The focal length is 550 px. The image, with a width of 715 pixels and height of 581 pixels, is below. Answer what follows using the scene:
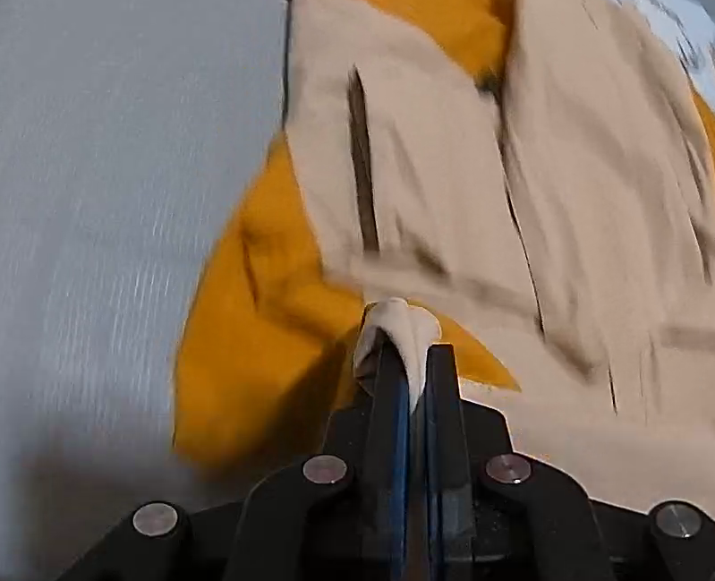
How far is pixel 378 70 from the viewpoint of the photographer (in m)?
0.330

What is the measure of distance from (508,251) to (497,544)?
0.294 m

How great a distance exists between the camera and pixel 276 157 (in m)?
0.307

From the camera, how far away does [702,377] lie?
16.22 inches

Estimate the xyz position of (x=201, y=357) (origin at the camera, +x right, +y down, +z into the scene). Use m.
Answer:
(-0.080, 0.036, 0.275)

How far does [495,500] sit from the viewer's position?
72mm

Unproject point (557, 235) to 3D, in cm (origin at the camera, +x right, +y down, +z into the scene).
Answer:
(13.5, -3.5, 35.5)

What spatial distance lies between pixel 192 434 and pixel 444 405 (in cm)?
21.0

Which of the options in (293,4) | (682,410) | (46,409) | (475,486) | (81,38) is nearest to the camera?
(475,486)

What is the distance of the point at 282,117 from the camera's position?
326 mm

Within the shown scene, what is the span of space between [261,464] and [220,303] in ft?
0.281

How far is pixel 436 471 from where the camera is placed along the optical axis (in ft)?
0.256

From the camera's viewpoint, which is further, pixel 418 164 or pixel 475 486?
pixel 418 164

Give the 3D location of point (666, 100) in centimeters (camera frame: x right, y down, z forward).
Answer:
(28.5, -17.0, 42.8)

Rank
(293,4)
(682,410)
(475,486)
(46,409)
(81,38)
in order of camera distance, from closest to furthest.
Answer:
(475,486) → (46,409) → (81,38) → (293,4) → (682,410)

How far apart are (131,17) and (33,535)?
300 millimetres

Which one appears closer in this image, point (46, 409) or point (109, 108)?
point (46, 409)

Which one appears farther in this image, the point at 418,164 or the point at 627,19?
the point at 627,19

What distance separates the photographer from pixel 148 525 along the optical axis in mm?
67

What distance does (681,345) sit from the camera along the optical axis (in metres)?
0.405

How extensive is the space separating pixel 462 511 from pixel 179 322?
234 mm

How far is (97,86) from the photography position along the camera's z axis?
0.912 feet
